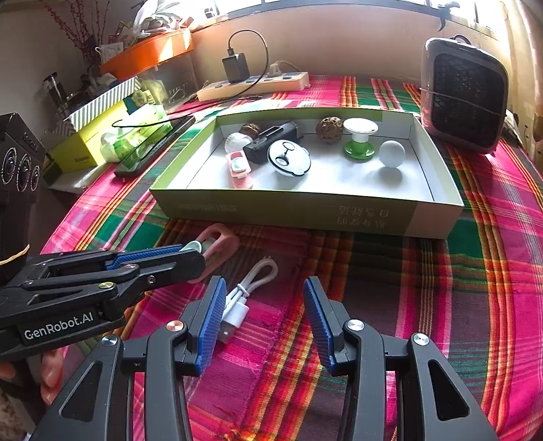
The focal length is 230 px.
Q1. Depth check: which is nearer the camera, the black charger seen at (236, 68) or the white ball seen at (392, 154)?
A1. The white ball

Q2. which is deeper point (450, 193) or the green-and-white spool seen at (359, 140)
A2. The green-and-white spool seen at (359, 140)

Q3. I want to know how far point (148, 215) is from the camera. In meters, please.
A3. 0.212 meters

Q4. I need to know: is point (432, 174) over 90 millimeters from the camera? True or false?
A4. True

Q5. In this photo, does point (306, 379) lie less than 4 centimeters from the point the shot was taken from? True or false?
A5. False

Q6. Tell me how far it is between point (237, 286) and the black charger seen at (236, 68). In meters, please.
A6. 0.462 meters

